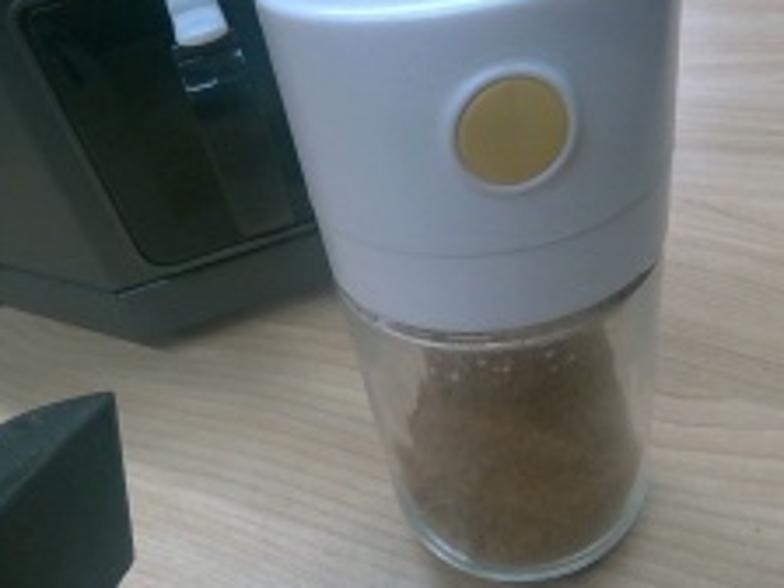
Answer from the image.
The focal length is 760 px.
camera to the white-capped shaker distance pls
Measure in millimetres. No need to be exact. Spell it out.
eighty-seven millimetres

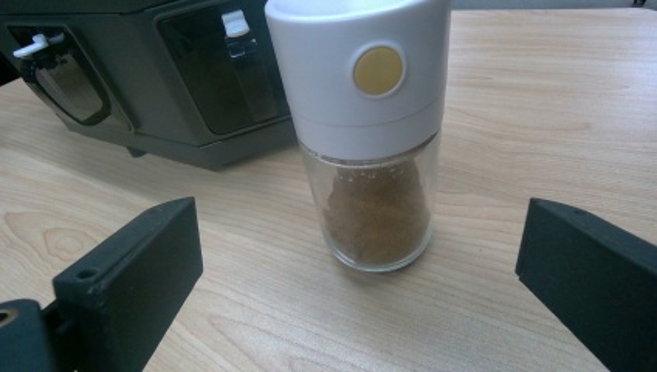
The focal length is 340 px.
camera to the round yellow button distance pls
Measure in millimetres. No need to be exact. Spell it out.
ninety-three millimetres

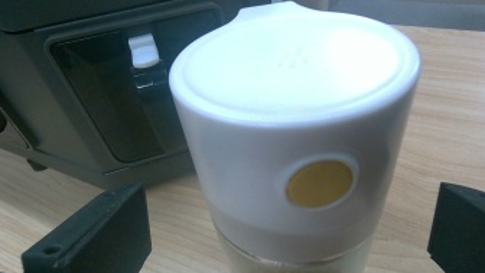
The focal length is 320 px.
camera to the round yellow button distance pls
Measure in millimetres. No need to be exact. Spell it out.
sixty-five millimetres

